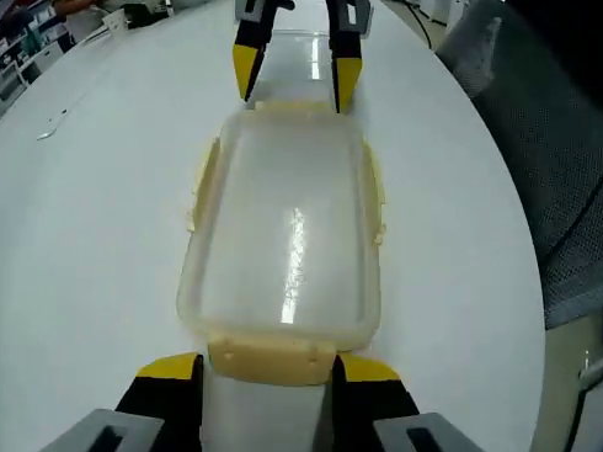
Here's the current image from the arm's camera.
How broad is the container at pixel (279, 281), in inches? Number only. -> 4.4
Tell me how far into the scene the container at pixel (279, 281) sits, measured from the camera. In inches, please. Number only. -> 5.6
